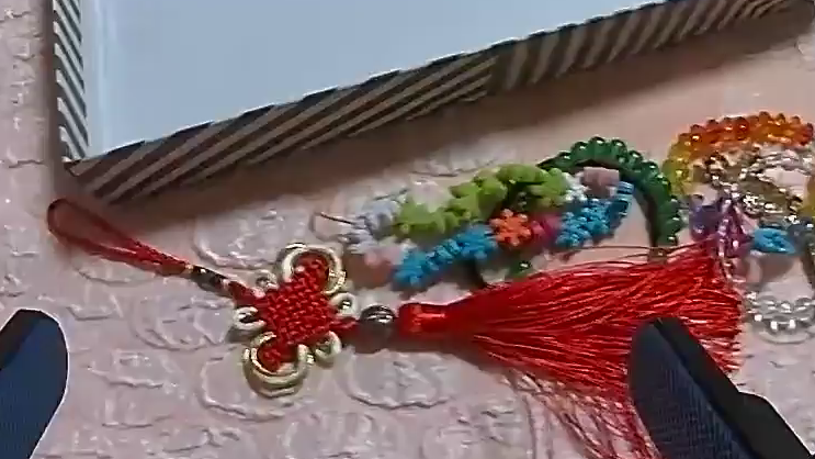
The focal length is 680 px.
open gripper how much for the charm at (297,315)? Answer in a sentence. Answer: Side to side, the width of the charm at (297,315) is about 4.5 cm.
In three-dimensional space, how far apart are the charm at (297,315) and the red tassel ornament at (559,331)? Answer in a sentence. Answer: The direct distance between the charm at (297,315) and the red tassel ornament at (559,331) works out to 8.5 cm.
